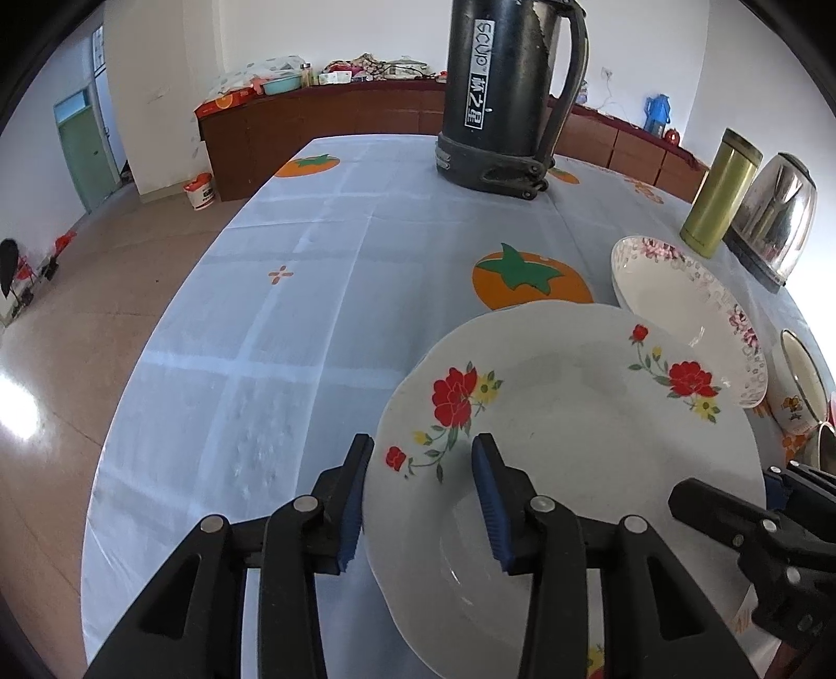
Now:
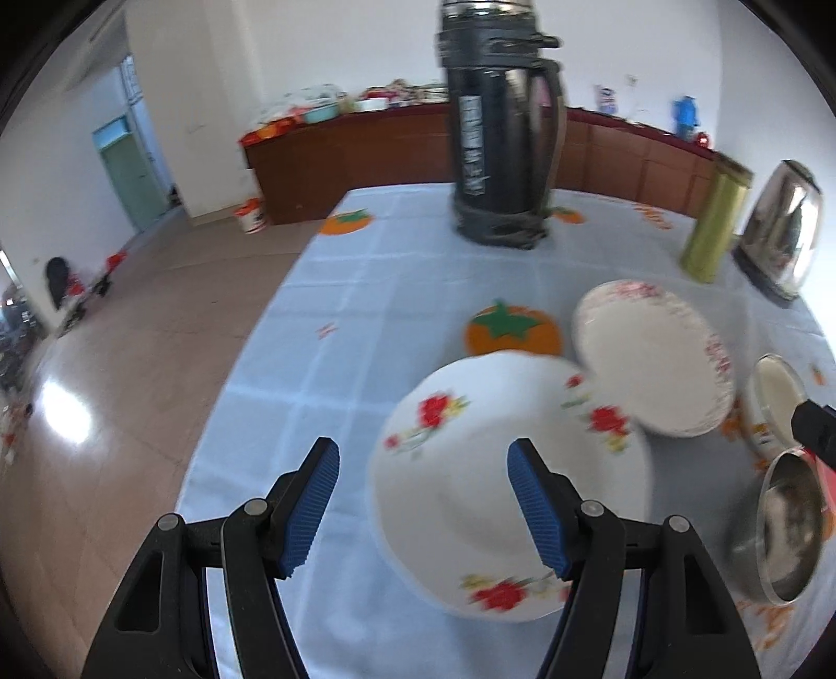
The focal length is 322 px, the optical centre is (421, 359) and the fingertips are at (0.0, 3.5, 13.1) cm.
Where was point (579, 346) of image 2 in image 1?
[621, 300]
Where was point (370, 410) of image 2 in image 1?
[341, 380]
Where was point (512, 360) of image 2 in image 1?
[564, 307]
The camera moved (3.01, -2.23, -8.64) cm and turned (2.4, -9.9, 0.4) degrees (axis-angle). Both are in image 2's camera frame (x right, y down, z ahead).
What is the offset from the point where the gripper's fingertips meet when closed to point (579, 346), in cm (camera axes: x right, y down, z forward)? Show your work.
In image 1: (621, 300)
Lens distortion: too large to triangulate
Estimated depth ≈ 24.7 cm
Right of the camera ≈ 13.3 cm
Down from the camera ≈ -1.1 cm
From the fingertips = (right, down, depth) - fingertips = (13.3, -1.1, 24.7) - (0.0, 3.5, 13.1) = (13.3, -4.6, 11.6) cm
Between the fingers? no
